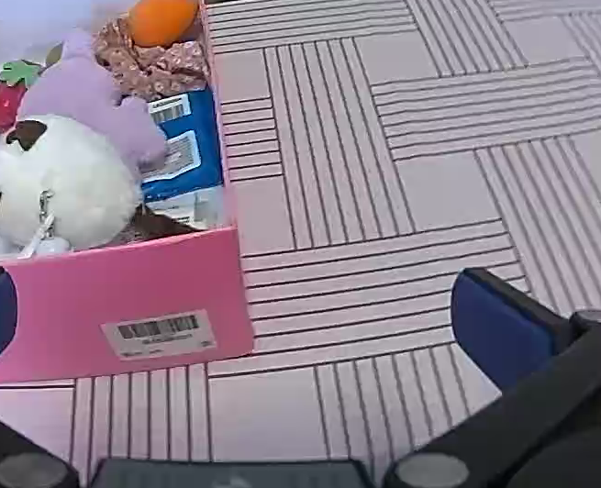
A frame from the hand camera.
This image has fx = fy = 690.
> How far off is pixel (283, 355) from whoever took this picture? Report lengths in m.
about 0.362m
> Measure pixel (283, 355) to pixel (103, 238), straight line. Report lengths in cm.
about 11.3cm
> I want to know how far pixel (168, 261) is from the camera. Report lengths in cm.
about 27.9cm
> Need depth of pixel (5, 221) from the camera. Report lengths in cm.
about 33.7cm
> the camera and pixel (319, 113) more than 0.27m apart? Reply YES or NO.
YES
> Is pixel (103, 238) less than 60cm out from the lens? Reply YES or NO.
YES
